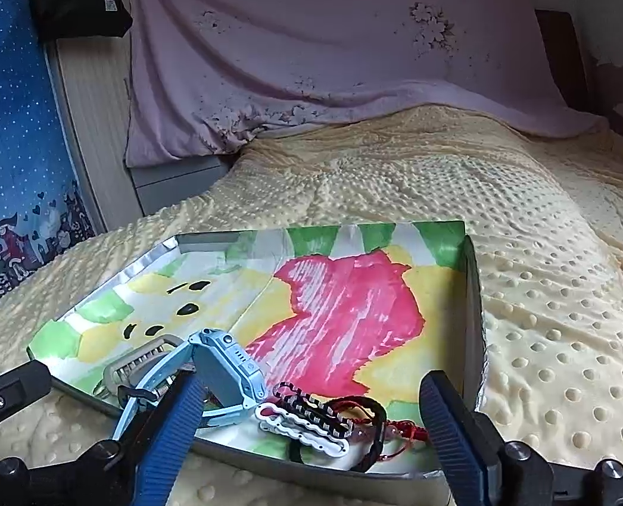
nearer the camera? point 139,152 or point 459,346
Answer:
point 459,346
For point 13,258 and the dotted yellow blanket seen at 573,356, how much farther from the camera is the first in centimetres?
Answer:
59.6
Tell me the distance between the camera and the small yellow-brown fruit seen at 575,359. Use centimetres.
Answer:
no small yellow-brown fruit visible
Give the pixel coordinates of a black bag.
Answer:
79,8
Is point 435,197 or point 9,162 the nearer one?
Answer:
point 435,197
